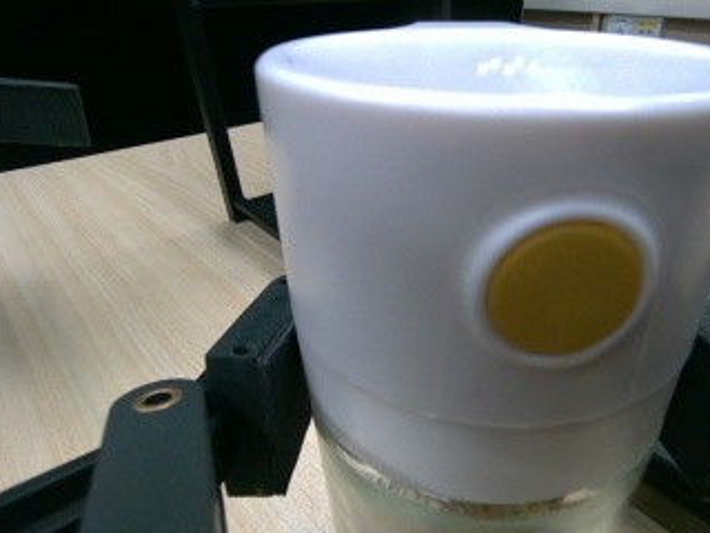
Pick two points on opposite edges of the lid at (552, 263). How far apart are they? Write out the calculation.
Real size ≈ 4.9 cm
Edge pixels: (289, 263), (708, 263)
Size in the image = 708 − 289 = 419 px
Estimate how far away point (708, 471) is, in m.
0.07
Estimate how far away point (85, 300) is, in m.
0.28
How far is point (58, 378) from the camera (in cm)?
22.5
